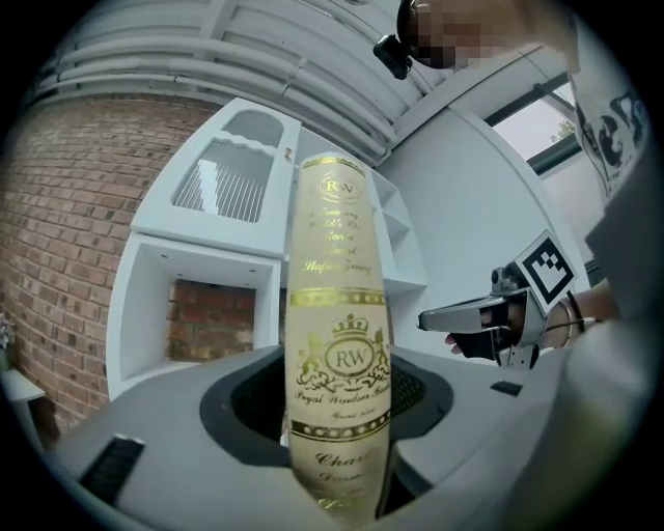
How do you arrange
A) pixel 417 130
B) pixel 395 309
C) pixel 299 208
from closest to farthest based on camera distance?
pixel 299 208 < pixel 395 309 < pixel 417 130

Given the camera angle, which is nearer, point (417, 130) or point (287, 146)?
point (287, 146)

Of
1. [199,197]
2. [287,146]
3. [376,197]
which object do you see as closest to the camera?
[199,197]

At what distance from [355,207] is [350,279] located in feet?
0.15

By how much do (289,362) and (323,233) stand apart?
0.07 m

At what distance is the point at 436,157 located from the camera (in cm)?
103.4

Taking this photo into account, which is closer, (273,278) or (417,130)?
(273,278)

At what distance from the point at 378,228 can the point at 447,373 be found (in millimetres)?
619

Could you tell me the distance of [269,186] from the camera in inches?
13.24

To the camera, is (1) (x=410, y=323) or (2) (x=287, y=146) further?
(1) (x=410, y=323)

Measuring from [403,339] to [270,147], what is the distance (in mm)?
1000

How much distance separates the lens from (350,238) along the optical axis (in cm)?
8.2

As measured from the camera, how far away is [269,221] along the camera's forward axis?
0.31 meters

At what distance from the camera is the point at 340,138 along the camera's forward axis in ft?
3.68

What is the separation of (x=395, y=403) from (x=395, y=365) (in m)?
0.03

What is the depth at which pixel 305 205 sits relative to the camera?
9.2 centimetres

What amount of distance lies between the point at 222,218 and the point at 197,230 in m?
0.05

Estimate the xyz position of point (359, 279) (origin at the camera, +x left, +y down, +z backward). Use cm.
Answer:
(-1.3, 0.7, -7.6)

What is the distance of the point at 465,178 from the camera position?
846 millimetres

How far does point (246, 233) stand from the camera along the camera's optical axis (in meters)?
0.27

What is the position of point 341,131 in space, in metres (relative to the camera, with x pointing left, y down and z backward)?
(-0.073, -1.134, -1.076)

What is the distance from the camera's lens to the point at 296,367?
0.07 metres

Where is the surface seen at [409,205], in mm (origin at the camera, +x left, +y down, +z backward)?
(-650, -513, -1213)
